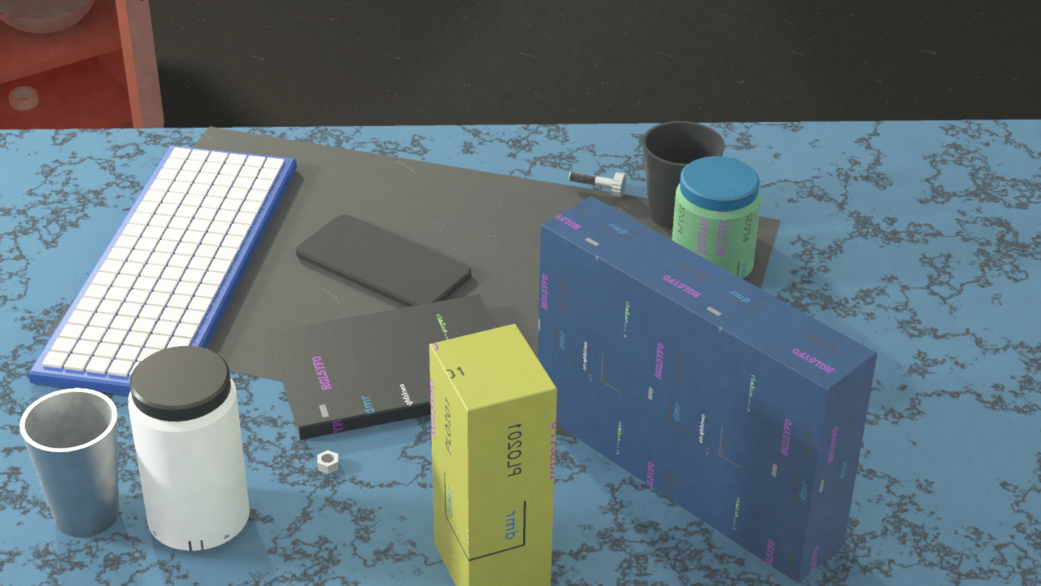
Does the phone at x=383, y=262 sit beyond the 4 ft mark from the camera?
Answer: yes
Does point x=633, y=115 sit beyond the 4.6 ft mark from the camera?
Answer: yes
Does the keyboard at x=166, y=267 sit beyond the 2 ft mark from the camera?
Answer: yes
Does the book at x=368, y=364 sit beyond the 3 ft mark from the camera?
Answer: yes
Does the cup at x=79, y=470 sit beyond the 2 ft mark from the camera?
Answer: yes
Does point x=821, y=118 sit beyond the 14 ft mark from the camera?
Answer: no
